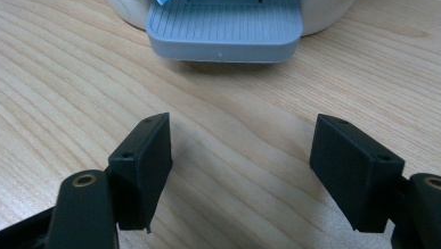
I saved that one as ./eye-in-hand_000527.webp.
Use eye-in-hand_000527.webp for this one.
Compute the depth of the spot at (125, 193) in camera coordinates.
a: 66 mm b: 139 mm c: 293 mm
a
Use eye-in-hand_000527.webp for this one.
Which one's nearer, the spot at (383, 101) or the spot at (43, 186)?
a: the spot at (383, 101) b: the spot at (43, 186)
b
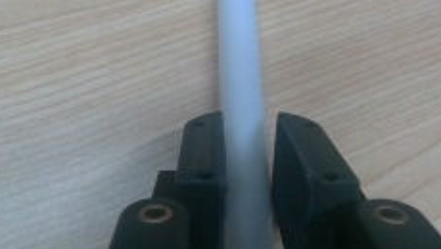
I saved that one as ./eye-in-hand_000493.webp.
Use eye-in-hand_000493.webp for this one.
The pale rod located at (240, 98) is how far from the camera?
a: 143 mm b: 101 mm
b
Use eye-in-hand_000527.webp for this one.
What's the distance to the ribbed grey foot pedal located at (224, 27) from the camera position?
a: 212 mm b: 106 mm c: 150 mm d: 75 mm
b
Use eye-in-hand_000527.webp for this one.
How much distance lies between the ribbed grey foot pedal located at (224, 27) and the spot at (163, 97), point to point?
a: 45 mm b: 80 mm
a
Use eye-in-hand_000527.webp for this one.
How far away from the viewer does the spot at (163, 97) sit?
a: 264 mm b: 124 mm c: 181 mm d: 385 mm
b
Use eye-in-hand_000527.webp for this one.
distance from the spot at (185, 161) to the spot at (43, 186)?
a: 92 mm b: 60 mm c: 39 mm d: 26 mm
b
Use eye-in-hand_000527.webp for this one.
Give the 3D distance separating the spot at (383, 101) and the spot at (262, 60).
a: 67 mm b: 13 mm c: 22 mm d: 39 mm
a
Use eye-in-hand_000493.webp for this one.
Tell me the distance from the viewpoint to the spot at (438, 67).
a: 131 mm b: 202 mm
a
